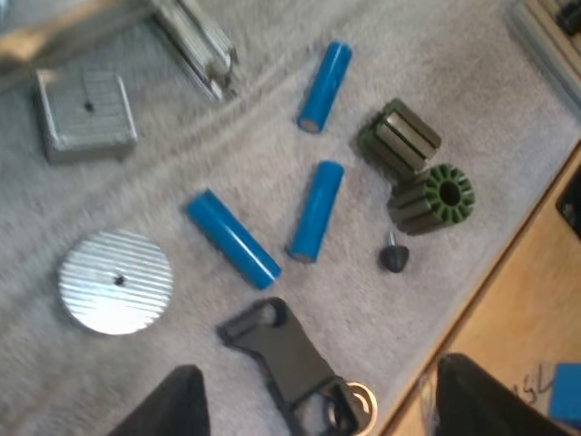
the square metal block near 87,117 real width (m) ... 0.040
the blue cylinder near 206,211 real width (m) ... 0.018
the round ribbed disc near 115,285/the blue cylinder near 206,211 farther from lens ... blue cylinder
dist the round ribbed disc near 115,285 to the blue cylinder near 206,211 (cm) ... 6.6
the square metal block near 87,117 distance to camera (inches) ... 10.6
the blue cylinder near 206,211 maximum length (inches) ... 2.5
